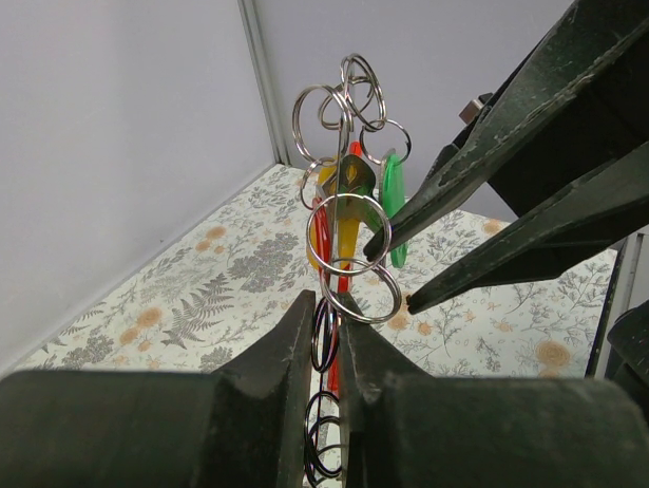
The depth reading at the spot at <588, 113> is 13.6 cm.
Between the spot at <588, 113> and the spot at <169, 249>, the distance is 76.3 cm.
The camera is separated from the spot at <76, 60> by 60.0 cm.
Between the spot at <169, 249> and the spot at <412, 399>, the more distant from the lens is the spot at <169, 249>.
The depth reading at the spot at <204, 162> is 84.5 cm.
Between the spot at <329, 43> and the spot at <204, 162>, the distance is 33.8 cm.
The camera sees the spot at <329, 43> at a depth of 77.0 cm.
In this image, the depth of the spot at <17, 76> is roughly 54.9 cm.
